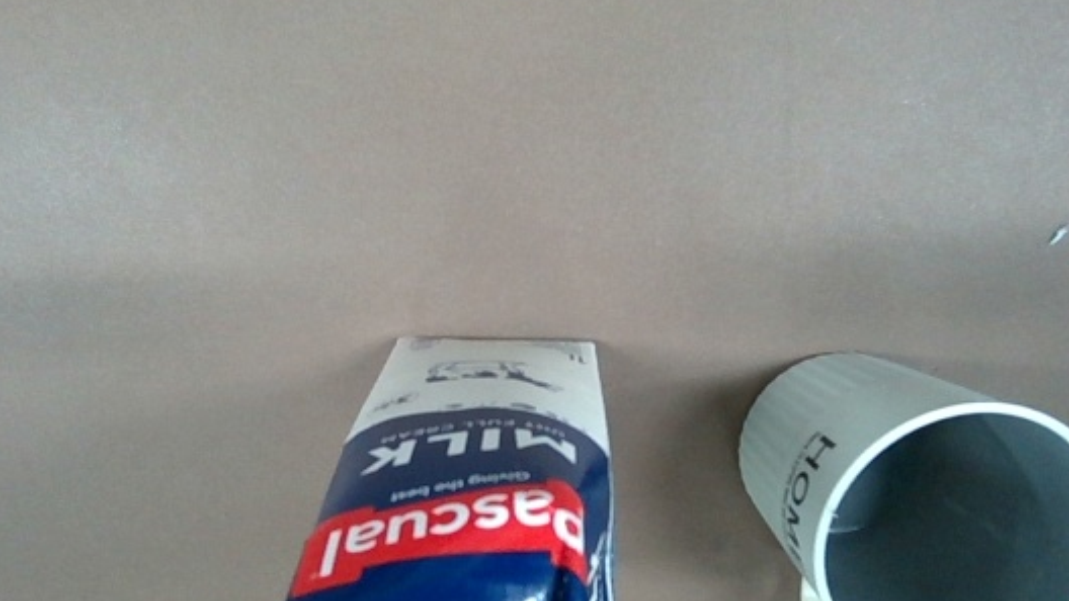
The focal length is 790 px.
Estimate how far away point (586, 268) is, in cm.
29.4
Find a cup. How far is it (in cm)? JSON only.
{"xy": [942, 517], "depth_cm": 28.2}
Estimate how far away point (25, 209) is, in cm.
29.6
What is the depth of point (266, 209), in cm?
29.3
